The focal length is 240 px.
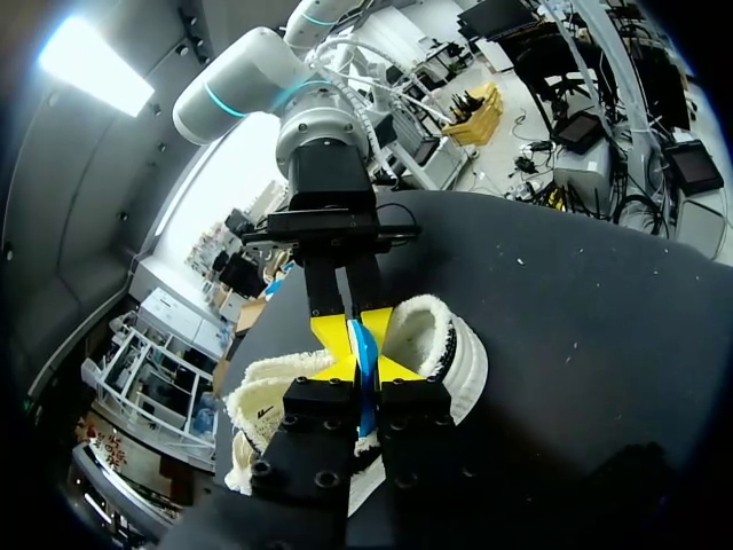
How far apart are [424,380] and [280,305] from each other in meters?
0.477

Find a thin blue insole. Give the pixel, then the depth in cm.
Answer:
(363,343), 10.9 cm

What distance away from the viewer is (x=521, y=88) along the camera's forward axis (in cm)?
172.5

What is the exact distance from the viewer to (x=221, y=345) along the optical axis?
3.381 metres

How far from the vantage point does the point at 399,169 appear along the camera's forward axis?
75.83 inches

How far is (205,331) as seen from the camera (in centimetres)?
341.1

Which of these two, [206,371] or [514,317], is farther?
[206,371]

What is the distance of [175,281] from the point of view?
11.865 ft

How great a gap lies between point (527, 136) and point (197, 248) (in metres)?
5.369

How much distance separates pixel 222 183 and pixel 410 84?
12.280ft

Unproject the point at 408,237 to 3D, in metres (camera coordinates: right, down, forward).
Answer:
(0.031, -0.025, 0.190)

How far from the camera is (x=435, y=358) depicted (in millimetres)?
106

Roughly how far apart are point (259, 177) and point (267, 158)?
14.76 inches

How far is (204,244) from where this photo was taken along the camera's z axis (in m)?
4.019

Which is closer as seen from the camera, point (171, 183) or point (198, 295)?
point (171, 183)

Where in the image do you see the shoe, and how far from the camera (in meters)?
(444, 343), 0.109 meters

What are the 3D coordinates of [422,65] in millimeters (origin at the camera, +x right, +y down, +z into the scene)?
(1216, -4641, 3986)

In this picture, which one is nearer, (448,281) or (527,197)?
(448,281)

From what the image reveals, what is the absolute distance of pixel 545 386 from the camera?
9.3cm
